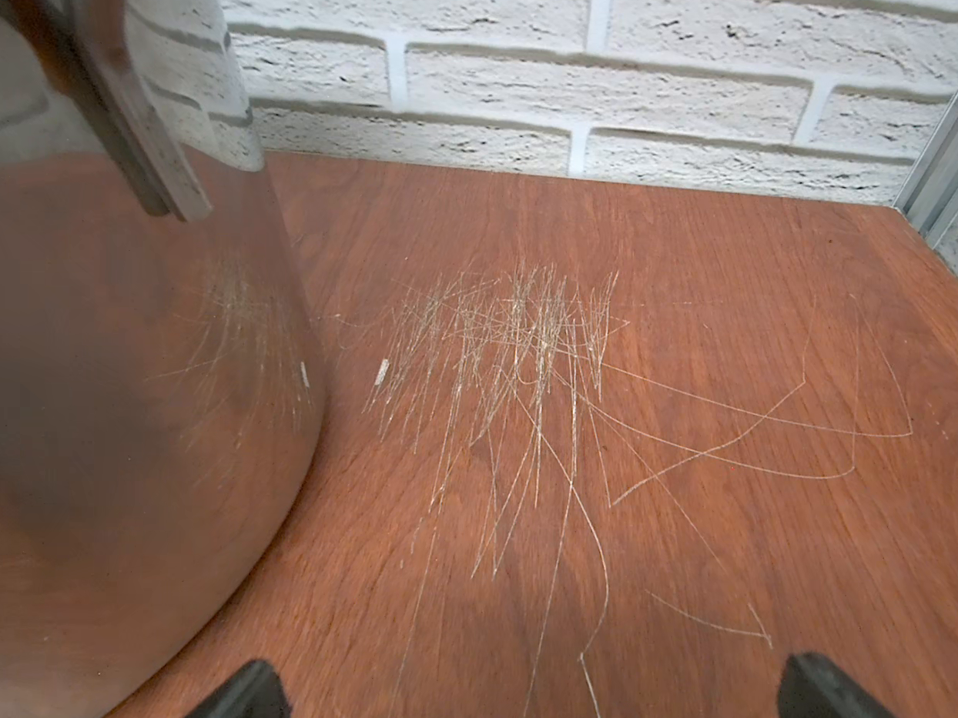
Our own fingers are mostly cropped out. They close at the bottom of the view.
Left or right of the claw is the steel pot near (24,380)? left
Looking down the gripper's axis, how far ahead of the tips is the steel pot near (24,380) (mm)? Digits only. 24
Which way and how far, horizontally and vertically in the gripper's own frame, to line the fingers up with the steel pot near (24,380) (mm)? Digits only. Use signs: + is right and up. -98, 47
